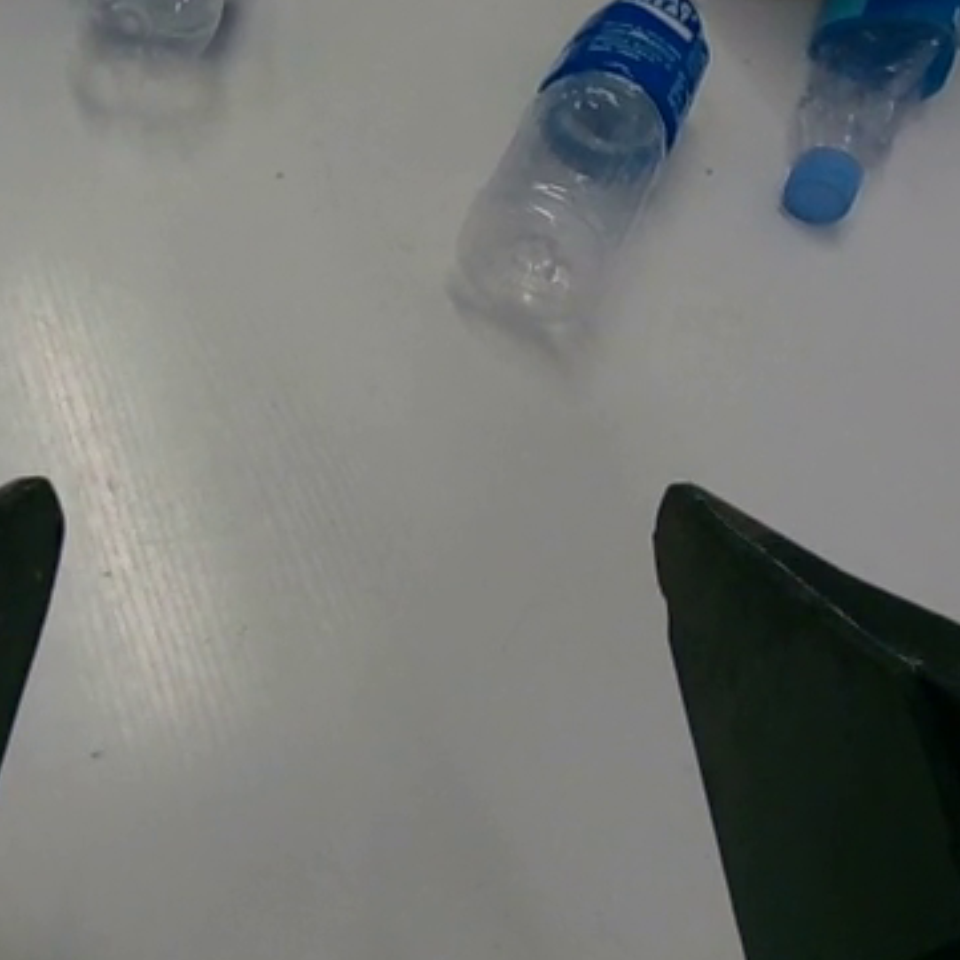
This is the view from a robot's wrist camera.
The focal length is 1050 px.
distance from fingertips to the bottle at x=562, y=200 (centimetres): 32.2
